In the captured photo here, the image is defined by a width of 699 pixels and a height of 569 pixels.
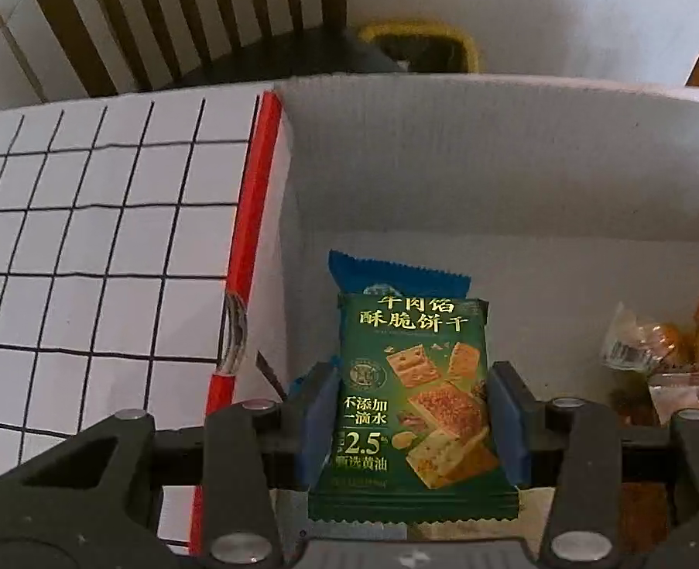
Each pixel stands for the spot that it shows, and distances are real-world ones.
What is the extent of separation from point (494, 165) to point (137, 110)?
0.26 m

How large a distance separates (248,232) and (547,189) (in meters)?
0.15

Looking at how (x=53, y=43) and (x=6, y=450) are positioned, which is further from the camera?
(x=53, y=43)

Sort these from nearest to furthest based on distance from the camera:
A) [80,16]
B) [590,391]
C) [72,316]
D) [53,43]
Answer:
[590,391] → [72,316] → [80,16] → [53,43]

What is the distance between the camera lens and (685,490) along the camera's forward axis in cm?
7.2

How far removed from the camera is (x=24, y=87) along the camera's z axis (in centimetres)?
72.1

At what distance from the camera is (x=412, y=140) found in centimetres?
25.0

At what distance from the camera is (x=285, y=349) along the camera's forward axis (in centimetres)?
26.4

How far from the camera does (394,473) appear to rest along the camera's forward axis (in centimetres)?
13.5

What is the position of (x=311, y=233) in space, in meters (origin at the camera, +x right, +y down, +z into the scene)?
(-0.021, -0.027, 0.312)

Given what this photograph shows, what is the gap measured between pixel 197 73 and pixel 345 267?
0.70 meters

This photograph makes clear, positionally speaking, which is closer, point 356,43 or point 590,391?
point 590,391

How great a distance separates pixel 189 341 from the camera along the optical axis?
0.30m

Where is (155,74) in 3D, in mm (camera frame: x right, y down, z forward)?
(-309, -319, 829)

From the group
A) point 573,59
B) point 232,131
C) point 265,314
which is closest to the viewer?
point 265,314

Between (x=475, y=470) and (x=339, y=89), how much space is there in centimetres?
16.0

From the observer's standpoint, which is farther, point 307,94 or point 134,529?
point 307,94

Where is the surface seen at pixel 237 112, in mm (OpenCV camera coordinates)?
(-76, -112, 367)

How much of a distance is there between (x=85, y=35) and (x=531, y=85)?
2.245ft

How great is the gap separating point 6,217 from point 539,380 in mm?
348

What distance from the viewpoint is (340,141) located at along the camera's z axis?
25.2 cm

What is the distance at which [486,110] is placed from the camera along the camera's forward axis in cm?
23.3

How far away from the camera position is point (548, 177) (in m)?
0.26
